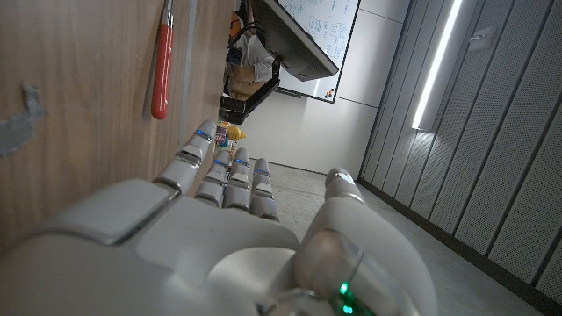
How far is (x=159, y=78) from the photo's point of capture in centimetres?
19.2

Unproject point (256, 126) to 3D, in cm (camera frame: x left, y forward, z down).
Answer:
(23.4, 222.5, -38.0)

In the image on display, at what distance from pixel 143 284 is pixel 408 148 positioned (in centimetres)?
215.7

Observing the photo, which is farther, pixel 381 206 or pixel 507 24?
pixel 381 206

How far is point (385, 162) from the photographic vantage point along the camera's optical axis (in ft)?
6.769

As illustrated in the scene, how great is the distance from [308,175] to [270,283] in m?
2.211

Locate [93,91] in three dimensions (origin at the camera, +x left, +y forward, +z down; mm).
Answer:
(126, 133, -45)

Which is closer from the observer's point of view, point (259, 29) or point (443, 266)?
point (259, 29)

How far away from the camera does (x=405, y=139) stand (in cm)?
185.3

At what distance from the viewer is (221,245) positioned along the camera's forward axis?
61mm

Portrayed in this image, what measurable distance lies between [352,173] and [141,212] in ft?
8.562

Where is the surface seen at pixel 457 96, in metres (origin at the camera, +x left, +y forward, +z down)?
(-1.328, 1.437, -0.455)

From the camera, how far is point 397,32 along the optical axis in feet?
6.929

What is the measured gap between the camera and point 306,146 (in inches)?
91.75

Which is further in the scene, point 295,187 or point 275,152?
point 275,152

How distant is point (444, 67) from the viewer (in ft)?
4.919

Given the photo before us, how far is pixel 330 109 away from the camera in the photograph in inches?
88.40

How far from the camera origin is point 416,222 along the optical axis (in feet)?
5.230

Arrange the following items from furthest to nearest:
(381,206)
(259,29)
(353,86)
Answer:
(353,86), (381,206), (259,29)

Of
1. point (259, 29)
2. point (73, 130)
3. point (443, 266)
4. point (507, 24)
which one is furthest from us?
point (507, 24)

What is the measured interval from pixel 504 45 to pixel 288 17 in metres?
1.522

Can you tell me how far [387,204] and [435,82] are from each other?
41.09 inches

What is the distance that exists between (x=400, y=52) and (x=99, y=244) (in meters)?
2.692
